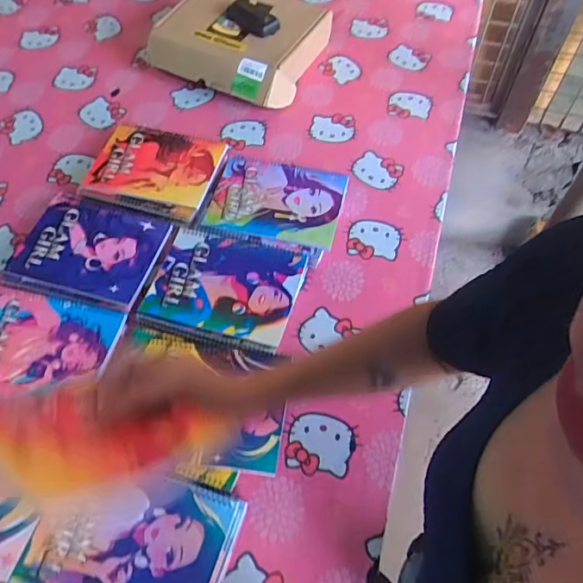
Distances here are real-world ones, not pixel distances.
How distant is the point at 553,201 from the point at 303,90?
1.17 m

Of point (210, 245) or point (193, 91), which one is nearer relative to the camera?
point (210, 245)

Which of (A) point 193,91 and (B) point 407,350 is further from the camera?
(A) point 193,91

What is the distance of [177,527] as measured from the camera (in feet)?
1.76

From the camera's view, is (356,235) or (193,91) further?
(193,91)

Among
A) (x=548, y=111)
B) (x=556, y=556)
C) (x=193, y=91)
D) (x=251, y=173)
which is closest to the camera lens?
(x=556, y=556)

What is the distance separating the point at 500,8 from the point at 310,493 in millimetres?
1330

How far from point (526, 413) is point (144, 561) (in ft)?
1.41

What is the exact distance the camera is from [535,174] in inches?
63.46

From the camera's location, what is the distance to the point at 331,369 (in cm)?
48.7

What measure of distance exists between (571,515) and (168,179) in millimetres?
717

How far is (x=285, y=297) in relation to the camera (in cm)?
69.5

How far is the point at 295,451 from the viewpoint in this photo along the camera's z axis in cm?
60.9

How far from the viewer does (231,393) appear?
426 millimetres

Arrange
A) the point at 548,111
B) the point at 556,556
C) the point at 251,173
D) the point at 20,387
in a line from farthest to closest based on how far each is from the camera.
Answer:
the point at 548,111, the point at 251,173, the point at 20,387, the point at 556,556

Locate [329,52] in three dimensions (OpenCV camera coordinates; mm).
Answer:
(77, -492, 1036)

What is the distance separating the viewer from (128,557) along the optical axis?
52.0 cm

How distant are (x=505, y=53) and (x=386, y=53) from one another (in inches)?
21.73

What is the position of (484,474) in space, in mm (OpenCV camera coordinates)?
(112, 106, 292)

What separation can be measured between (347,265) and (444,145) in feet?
1.06

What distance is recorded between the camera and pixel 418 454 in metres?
1.48

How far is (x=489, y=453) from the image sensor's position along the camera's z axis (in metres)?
0.29

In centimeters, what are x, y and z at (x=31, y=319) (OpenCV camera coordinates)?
(-35.2, 3.8, 68.2)
